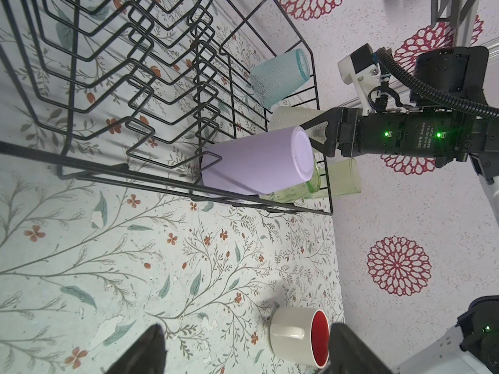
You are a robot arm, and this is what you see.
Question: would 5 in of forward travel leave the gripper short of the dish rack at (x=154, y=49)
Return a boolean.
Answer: True

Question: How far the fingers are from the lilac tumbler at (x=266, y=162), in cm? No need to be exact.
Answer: ~19 cm

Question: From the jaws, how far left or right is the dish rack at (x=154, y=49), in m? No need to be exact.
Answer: 0.13 m left

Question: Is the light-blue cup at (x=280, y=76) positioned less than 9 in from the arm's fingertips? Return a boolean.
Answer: False

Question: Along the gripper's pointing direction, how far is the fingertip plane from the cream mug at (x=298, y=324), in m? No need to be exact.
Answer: ~0.19 m

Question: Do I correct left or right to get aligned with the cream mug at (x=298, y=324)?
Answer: Right

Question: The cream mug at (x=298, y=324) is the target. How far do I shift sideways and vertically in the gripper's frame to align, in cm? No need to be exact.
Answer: 8 cm right, 25 cm down

